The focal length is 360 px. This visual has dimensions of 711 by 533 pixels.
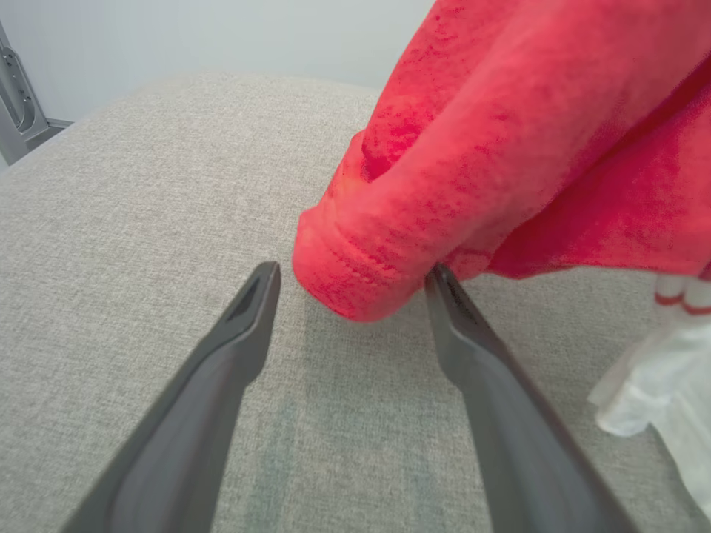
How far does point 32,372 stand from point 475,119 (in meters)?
0.189

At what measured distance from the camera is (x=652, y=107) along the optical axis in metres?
0.075

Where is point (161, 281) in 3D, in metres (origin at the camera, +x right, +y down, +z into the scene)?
(-0.097, 0.007, 0.177)

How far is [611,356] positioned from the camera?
0.175m

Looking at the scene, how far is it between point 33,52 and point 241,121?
79.3 cm

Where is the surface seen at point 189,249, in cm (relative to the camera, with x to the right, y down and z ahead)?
(-8.9, -0.9, 19.2)

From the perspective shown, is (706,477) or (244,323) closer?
(244,323)

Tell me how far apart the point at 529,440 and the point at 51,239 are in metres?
0.240

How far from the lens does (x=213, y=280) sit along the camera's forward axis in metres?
0.180

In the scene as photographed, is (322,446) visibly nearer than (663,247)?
No

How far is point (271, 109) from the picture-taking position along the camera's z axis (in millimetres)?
317

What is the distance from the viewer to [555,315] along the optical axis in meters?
0.187

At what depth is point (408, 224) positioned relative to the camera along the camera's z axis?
0.296 ft

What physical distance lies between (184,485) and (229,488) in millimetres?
84

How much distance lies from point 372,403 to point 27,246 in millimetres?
202

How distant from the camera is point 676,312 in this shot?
98 mm

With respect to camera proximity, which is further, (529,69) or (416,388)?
(416,388)

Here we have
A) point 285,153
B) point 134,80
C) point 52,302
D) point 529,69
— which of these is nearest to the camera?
point 529,69

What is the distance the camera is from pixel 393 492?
134 mm

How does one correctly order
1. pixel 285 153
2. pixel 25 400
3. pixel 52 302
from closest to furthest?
pixel 25 400 < pixel 52 302 < pixel 285 153

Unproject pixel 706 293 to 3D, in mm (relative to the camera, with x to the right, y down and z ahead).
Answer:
(86, 7, 89)

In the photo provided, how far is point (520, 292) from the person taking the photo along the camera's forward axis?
194 millimetres

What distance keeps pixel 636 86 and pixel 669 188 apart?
25 mm
